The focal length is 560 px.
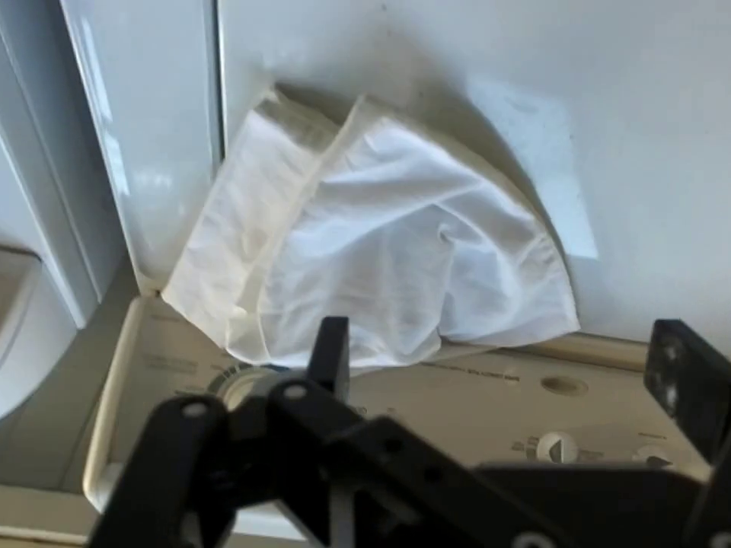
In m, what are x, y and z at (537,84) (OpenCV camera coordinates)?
(0.103, -0.113, 0.330)

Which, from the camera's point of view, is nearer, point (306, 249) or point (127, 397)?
point (306, 249)

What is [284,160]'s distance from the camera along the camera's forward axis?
14.37 inches

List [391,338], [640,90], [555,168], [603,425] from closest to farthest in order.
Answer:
[640,90] → [555,168] → [391,338] → [603,425]

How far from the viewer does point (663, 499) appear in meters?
0.09

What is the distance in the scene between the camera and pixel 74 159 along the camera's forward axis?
0.48 meters

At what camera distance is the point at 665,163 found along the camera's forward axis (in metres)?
0.37

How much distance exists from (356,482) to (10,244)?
1.751ft

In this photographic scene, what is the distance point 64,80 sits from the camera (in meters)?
0.42

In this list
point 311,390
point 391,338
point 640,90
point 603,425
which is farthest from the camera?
point 603,425

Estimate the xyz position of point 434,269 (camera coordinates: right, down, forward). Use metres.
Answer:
(0.051, -0.004, 0.410)

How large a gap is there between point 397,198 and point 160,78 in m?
0.17

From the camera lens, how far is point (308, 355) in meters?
0.41

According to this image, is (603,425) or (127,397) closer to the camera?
(127,397)

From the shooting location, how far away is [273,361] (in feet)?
1.30

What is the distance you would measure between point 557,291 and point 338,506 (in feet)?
1.32

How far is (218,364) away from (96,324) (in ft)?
0.78

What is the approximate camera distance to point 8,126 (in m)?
0.41

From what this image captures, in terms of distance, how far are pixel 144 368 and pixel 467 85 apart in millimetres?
363

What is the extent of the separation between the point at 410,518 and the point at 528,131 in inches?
12.70

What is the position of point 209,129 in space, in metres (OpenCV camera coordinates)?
(-0.105, -0.098, 0.384)

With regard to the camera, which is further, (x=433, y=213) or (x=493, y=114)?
(x=433, y=213)

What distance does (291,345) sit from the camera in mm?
397
